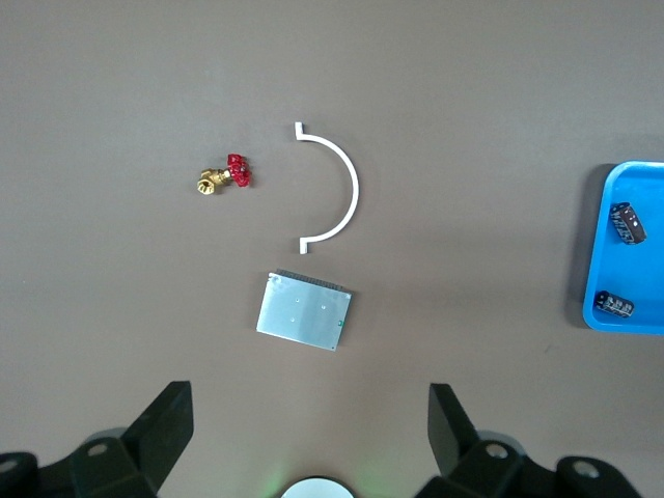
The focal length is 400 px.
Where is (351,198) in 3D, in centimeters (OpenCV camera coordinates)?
(2.5, -8.6, 63.0)

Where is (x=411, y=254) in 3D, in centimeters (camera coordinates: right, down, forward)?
(12.1, 0.2, 64.4)

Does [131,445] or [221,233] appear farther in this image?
[221,233]

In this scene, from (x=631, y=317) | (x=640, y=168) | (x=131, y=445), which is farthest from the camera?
(x=631, y=317)

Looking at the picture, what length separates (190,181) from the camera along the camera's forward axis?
2.070 feet

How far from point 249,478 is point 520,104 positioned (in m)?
0.776

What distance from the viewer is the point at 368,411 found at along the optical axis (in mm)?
694

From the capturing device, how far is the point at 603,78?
1.934 ft

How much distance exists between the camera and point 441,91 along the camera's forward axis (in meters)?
0.599

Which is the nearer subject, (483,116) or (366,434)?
(483,116)

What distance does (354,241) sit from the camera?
0.642m

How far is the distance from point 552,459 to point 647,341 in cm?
25.8

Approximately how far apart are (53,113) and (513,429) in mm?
913

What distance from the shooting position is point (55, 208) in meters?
0.643

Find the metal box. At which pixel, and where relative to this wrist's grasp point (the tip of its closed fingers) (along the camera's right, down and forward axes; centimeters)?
(303, 312), offset (-3.9, 3.0, 46.2)

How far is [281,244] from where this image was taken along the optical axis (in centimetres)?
64.6

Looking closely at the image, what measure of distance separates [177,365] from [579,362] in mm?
680

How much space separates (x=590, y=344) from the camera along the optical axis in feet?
2.175
